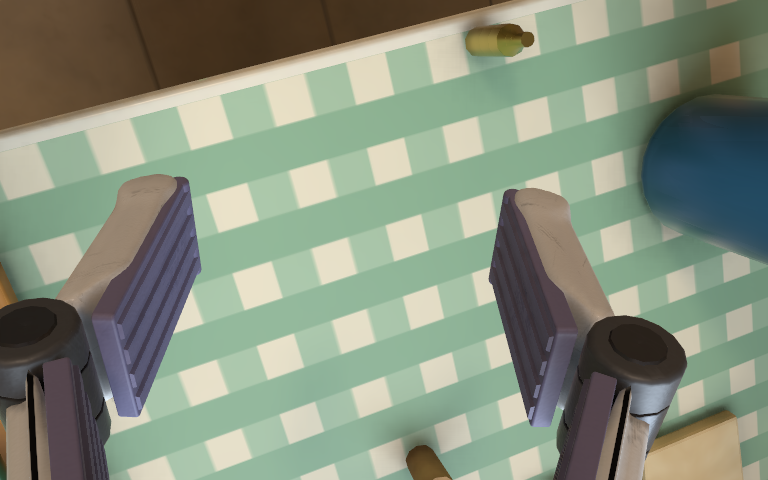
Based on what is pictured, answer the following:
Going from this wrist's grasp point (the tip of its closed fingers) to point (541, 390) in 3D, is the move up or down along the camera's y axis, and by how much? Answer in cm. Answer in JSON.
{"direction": "down", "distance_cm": 2.2}

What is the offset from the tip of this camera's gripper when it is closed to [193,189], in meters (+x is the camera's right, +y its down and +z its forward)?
(-0.102, -0.033, 0.242)

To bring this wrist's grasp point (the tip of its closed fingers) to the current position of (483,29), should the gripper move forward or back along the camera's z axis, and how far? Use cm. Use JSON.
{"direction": "forward", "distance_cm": 24.3}

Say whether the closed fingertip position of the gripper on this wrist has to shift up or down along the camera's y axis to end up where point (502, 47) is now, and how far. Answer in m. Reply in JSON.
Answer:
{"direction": "up", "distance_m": 0.109}

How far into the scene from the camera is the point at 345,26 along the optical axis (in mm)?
1118

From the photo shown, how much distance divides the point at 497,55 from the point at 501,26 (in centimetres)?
1.6

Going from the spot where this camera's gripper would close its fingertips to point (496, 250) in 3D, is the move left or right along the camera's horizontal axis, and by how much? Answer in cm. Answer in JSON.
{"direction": "right", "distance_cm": 3.3}

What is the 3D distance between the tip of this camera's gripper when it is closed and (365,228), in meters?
0.278

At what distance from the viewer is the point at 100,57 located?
3.372ft

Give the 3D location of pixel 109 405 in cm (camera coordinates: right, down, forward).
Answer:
(-16.7, 10.1, 39.8)

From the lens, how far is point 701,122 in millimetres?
415

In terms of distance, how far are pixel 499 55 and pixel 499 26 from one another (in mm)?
16

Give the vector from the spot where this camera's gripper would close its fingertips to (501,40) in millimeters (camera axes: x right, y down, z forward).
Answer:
(72, -112, 220)

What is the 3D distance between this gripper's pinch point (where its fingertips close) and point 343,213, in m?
0.272

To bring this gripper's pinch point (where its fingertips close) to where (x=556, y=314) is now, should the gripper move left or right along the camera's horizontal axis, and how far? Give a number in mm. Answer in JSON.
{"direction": "right", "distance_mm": 36}

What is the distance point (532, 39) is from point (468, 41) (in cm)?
6.0

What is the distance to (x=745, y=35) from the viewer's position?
0.453 meters

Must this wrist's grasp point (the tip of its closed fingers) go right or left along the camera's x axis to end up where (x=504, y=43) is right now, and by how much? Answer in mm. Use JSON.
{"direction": "right", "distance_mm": 74}

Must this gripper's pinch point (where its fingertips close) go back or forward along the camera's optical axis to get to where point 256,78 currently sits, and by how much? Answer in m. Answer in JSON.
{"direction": "forward", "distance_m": 0.236}

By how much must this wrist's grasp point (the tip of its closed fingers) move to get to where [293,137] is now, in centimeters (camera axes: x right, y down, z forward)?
(-4.5, -6.4, 25.0)
